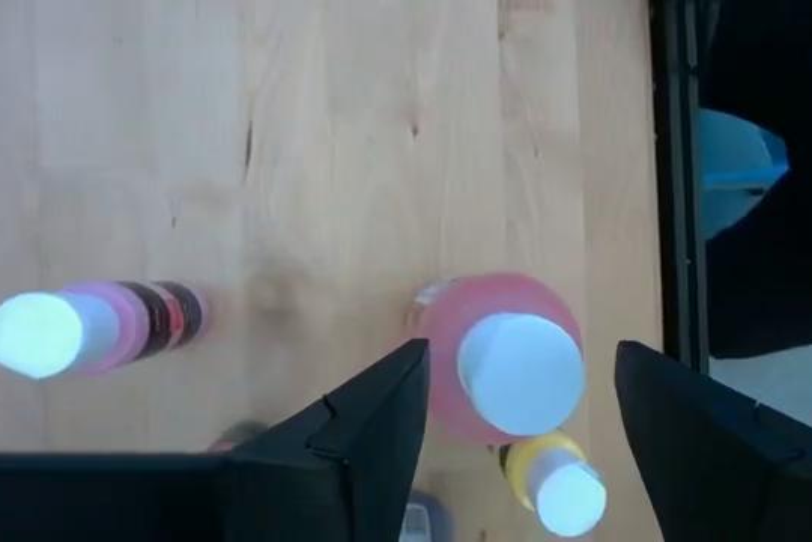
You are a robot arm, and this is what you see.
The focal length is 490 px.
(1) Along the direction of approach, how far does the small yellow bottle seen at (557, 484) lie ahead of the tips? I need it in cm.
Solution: 5 cm
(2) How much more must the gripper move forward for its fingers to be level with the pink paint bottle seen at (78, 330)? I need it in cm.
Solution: 4 cm
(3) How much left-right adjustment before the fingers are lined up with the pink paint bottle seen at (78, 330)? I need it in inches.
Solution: left by 5 in
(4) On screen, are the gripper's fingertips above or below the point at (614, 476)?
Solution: above
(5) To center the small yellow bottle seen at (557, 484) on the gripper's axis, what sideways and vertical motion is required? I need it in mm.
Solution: right by 19 mm, then down by 78 mm
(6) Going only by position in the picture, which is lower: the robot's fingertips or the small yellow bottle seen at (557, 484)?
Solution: the small yellow bottle seen at (557, 484)
